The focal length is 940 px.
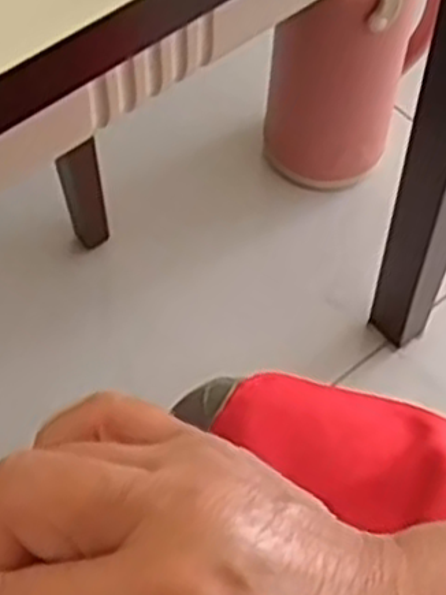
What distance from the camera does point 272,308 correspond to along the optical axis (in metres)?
1.12

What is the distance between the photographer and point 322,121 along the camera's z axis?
3.573ft

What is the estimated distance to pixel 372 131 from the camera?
1.09m

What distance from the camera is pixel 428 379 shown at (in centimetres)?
108.4

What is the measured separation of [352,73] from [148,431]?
829 millimetres

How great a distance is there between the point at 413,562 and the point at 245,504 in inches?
1.98

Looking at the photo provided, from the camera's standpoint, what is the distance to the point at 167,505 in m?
0.21

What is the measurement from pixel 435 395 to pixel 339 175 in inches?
11.62

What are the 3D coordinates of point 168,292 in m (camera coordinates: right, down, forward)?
(-0.066, -0.007, 1.135)

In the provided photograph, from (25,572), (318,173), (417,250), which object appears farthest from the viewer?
(318,173)

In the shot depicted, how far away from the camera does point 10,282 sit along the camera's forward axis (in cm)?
112.0

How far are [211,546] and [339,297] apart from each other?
36.36 inches

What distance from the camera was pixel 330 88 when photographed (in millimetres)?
1041

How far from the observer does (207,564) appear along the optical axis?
0.671 feet

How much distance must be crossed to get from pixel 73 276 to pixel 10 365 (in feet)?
0.42

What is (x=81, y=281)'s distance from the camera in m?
1.14

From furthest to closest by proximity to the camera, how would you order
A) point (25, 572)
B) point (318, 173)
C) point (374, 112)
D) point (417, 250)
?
1. point (318, 173)
2. point (374, 112)
3. point (417, 250)
4. point (25, 572)

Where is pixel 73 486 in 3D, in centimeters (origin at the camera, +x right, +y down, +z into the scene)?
(-3.4, 4.2, 21.5)

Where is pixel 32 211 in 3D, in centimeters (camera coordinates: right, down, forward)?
(-23.1, -10.5, 112.2)

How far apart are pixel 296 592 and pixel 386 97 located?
0.89 metres

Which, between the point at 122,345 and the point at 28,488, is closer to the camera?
the point at 28,488

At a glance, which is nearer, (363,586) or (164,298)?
(363,586)

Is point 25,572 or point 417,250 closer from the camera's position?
point 25,572
